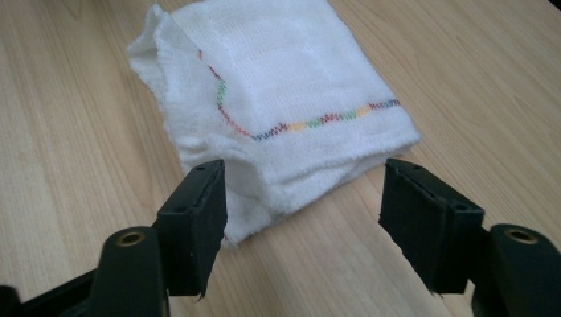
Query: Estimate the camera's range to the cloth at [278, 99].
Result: 6.4 inches
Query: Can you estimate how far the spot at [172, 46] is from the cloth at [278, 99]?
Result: 2.4 inches
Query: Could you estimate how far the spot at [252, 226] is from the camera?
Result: 5.6 inches
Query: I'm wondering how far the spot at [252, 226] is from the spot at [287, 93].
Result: 3.0 inches
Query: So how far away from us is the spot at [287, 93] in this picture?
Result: 6.4 inches
